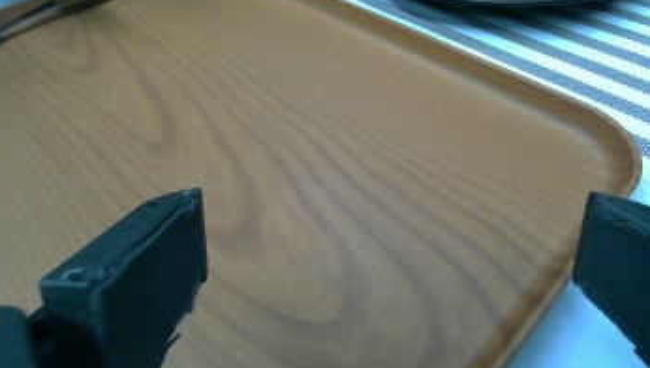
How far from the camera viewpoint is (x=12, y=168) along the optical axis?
0.670ft

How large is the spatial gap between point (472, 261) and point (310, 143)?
0.090 meters

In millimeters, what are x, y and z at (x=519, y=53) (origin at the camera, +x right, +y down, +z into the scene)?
(113, -76, 229)

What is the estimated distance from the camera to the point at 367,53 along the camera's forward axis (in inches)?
9.29

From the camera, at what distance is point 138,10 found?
0.991ft

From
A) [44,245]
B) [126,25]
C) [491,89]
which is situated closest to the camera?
[44,245]

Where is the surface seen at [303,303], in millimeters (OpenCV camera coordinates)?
(-7, 41, 142)

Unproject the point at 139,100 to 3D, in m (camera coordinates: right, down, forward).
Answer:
(-0.101, -0.046, 0.229)

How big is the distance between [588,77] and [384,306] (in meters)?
0.172

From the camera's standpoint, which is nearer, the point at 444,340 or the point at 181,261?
the point at 181,261

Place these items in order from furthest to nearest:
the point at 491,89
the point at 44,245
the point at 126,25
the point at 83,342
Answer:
the point at 126,25 → the point at 491,89 → the point at 44,245 → the point at 83,342

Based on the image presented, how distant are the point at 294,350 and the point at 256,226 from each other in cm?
5.2

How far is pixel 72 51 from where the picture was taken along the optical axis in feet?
0.891

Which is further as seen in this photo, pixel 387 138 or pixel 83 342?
pixel 387 138

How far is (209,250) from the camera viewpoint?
16.0 centimetres

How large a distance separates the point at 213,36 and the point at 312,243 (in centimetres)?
17.5

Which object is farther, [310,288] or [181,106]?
[181,106]

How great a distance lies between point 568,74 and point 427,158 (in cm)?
10.5

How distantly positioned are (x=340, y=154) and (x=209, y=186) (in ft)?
0.196

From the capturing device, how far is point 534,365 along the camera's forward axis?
122mm

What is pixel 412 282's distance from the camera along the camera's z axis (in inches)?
5.60

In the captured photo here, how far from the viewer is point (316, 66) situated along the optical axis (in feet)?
0.764

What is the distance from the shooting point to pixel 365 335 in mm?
132
